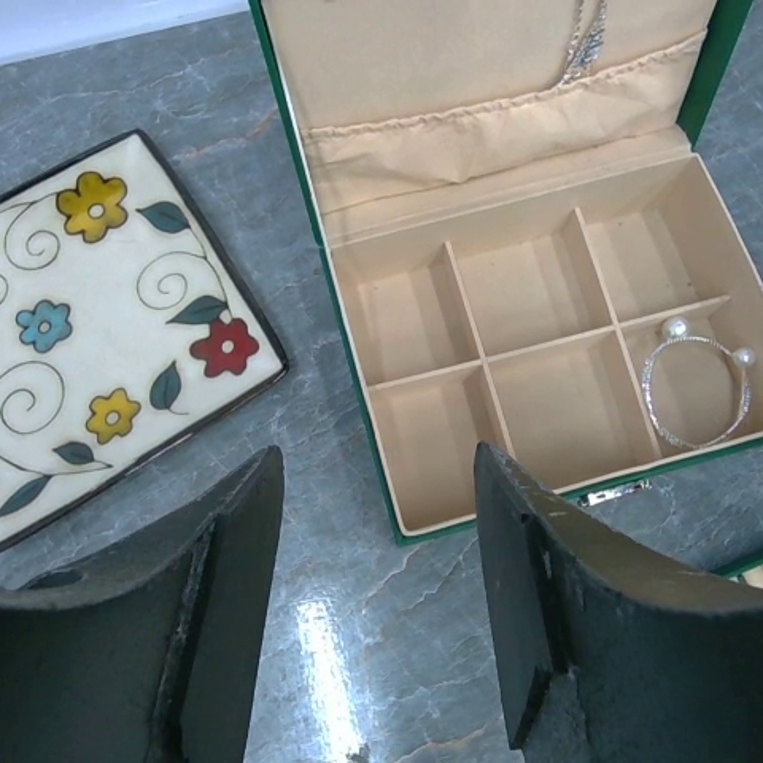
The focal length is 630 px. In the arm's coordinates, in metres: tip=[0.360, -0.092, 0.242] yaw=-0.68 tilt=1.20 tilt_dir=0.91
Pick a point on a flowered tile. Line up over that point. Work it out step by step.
Flowered tile: pixel (73, 326)
Going straight down, the gripper lands at: (396, 528)
Error right in the image: about -0.207 m
Error up in the image: about 0.131 m
Image right, in the arm's axes = (cos(yaw), sin(yaw)) = (cos(-0.68), sin(-0.68)) = (0.778, -0.629)
Image up, in the arm's axes = (-sin(yaw), cos(yaw)) = (0.629, 0.778)
Move = error right * image right + error up * image up = -0.207 * (0.778, -0.629) + 0.131 * (0.629, 0.778) = (-0.079, 0.232) m
Goal = tip + move = (0.360, -0.092) + (-0.079, 0.232) = (0.281, 0.140) m
Length of the move = sqrt((-0.079)^2 + 0.232^2) = 0.245 m
Lined up before moving (within 0.02 m)? 0.245 >= 0.02, so no
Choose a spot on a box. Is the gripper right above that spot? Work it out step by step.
Box: pixel (514, 223)
Going straight down, the gripper lands at: (396, 528)
Error right in the image: about 0.072 m
Error up in the image: about 0.184 m
Image right, in the arm's axes = (cos(yaw), sin(yaw)) = (cos(-0.68), sin(-0.68)) = (0.778, -0.629)
Image up, in the arm's axes = (-sin(yaw), cos(yaw)) = (0.629, 0.778)
Move = error right * image right + error up * image up = 0.072 * (0.778, -0.629) + 0.184 * (0.629, 0.778) = (0.172, 0.098) m
Goal = tip + move = (0.360, -0.092) + (0.172, 0.098) = (0.532, 0.006) m
Length of the move = sqrt(0.172^2 + 0.098^2) = 0.198 m
Lined up (within 0.02 m)? 0.198 >= 0.02, so no
